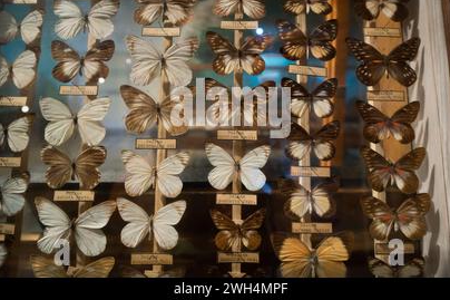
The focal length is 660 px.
**Question:** what is distance of the brown butterfly at (384, 61) to the camera
Answer in a sentence.
**Answer:** It's 56.0 centimetres away.

**Question:** Please estimate how far the white butterfly at (74, 226) lies from the paper specimen label at (152, 259). Tell me briefly.
**Answer:** ~6.8 centimetres

**Question:** If I'm looking through this camera, how far away is the butterfly specimen at (79, 272)? Tell me briefly.
**Answer:** 51.7 centimetres or so.

**Question:** For the log: distance between the butterfly specimen at (79, 272) and the brown butterfly at (384, 61)? Answer in a sentence.
**Answer:** The distance is about 30.2 centimetres.

**Question:** Does the gap between the lens and the white butterfly at (74, 226) exceed 30 centimetres? Return a boolean.
**Answer:** true

